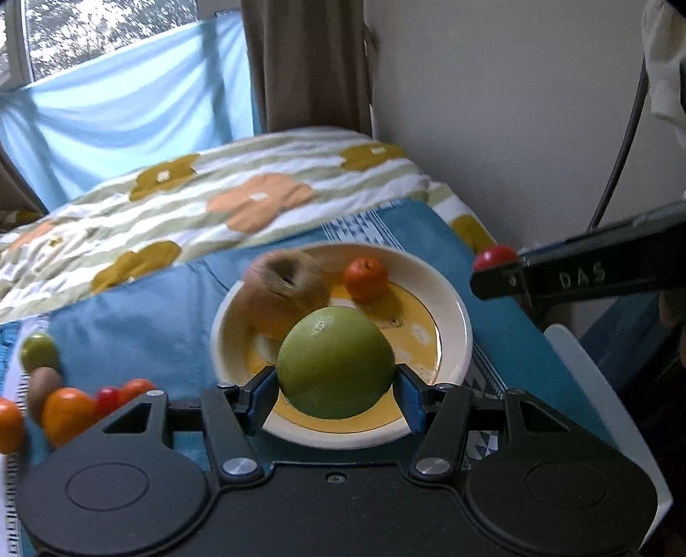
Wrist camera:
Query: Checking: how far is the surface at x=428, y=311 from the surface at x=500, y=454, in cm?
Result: approx 23.1 cm
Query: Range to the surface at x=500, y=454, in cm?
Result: 5.9 cm from the camera.
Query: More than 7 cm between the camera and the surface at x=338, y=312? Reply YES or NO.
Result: YES.
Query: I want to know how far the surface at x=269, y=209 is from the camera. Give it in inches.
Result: 31.9 in, roughly.
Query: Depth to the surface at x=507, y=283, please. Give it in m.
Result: I'd say 0.134 m.
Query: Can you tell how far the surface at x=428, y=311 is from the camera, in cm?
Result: Depth: 28.7 cm.
